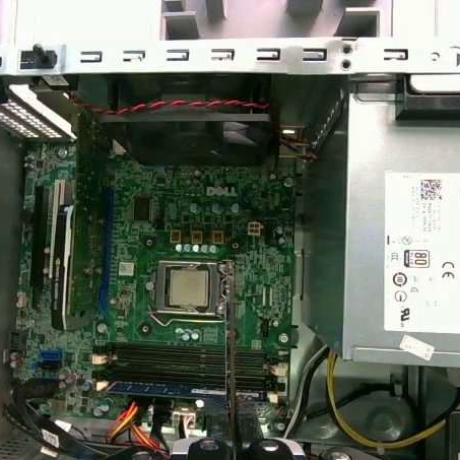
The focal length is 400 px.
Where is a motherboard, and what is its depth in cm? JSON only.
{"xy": [138, 253], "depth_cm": 35.4}
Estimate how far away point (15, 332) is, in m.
0.350
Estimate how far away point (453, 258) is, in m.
0.193
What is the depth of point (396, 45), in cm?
18.8
